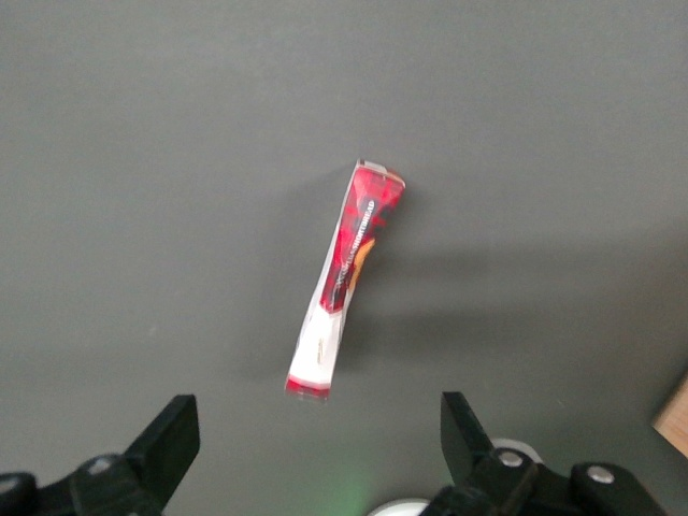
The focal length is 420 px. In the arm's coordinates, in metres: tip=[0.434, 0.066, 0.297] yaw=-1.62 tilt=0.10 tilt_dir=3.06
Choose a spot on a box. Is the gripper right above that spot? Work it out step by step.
Box: pixel (346, 274)
Going straight down, the gripper lands at: (332, 260)
Offset right in the image ≈ 0.013 m
Offset up in the image ≈ -0.011 m
Image right, in the arm's axes = (cos(yaw), sin(yaw)) = (cos(-1.62), sin(-1.62)) = (-0.049, -0.999)
Image up, in the arm's axes = (-sin(yaw), cos(yaw)) = (0.999, -0.049)
Move = offset right × image right + offset up × image up = 0.013 × (-0.049, -0.999) + (-0.011) × (0.999, -0.049) = (-0.012, -0.012) m
Goal = tip + move = (0.434, 0.066) + (-0.012, -0.012) = (0.422, 0.054) m
Distance to move = √((-0.012)² + (-0.012)²) = 0.017 m
Lined up (within 0.02 m)? 0.017 < 0.02, so yes
